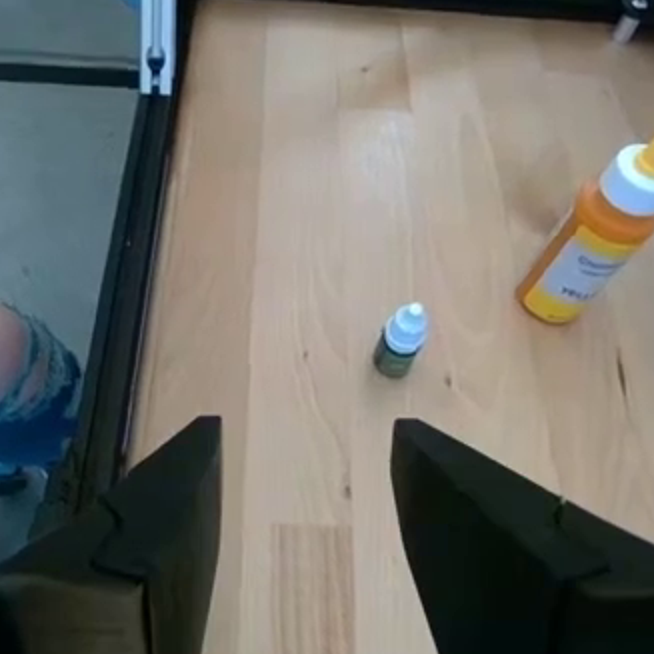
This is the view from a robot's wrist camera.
1. Which of the small dropper bottle at <403, 341> or the orange squeeze bottle at <597, 231> survives longer if the picture is cropped downward from its top?
the small dropper bottle
2. If the box drawn around the small dropper bottle at <403, 341> is expanded until it covers the orange squeeze bottle at <597, 231> too, which vertical edge of the box stays where it was, the right or left one?
left
3. Turn this photo 90° to the right: does the orange squeeze bottle at <597, 231> end up above or below the small dropper bottle at <403, 341>?
below
4. If you slide a card upward over the picture from the bottom, which of the orange squeeze bottle at <597, 231> or the small dropper bottle at <403, 341> disappears later?
the orange squeeze bottle
